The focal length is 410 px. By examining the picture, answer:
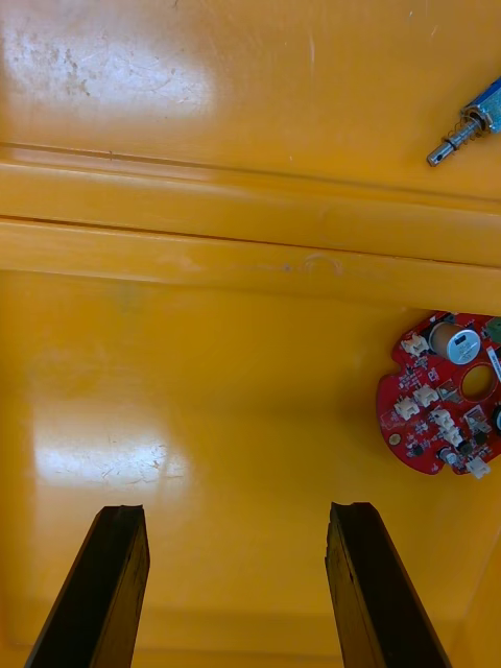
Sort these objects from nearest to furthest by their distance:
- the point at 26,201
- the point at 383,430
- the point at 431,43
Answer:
the point at 26,201 → the point at 431,43 → the point at 383,430

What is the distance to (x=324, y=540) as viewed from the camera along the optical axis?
24.4cm

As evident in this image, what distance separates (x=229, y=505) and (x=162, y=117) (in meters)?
0.20

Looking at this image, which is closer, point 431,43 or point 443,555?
point 431,43

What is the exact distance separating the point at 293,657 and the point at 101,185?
32.2 cm

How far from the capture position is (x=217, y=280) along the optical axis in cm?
12.5

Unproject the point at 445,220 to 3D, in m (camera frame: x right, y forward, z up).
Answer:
(0.060, 0.120, 0.030)

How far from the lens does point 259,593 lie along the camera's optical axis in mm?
258

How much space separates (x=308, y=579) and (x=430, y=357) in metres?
0.17

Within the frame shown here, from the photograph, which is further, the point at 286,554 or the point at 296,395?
the point at 286,554

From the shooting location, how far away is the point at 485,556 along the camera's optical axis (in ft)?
0.83

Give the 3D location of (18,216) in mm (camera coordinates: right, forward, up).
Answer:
(-64, 118, 31)

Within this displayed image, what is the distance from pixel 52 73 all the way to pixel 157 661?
34.4cm

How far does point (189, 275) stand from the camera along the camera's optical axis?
12.5cm

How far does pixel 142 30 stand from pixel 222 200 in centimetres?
9.2

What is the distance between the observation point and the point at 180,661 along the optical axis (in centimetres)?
27.2

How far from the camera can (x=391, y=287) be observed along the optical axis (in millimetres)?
127

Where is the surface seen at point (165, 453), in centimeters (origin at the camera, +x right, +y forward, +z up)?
(-4.0, 22.1, -7.0)

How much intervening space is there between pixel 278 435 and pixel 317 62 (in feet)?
0.57

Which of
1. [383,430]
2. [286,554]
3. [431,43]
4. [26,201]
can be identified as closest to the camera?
[26,201]

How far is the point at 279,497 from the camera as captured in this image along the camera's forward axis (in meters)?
0.23

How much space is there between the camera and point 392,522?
0.24 meters

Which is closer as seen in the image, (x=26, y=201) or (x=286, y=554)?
(x=26, y=201)
